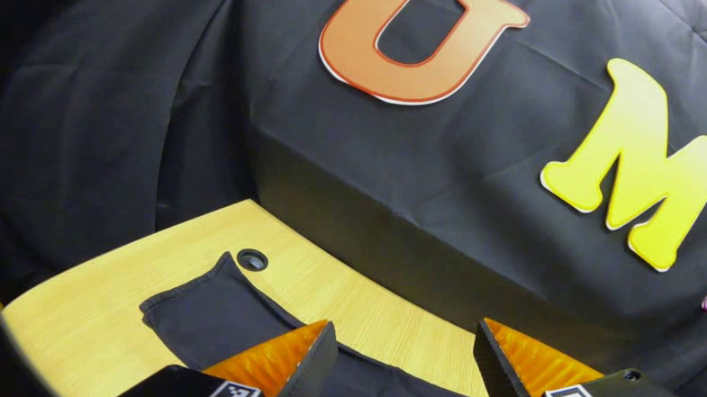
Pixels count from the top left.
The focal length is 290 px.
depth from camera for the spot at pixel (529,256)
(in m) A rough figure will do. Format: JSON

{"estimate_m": 0.39}

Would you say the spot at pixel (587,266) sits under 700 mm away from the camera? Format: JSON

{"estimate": true}

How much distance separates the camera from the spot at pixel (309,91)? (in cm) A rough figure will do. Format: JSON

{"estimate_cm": 48}

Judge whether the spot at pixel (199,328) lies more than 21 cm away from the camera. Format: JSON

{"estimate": true}

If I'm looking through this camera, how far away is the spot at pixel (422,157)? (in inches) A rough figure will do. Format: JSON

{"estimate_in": 17}

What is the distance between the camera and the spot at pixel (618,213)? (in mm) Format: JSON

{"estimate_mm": 316}

